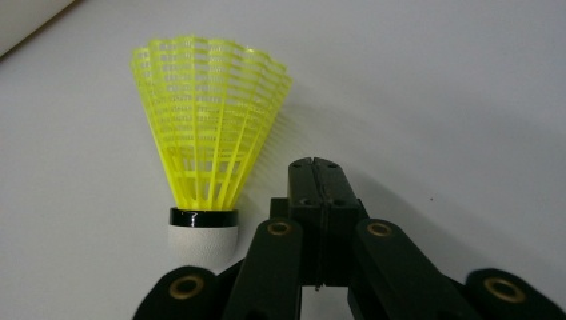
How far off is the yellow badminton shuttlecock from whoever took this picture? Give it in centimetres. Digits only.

10.7

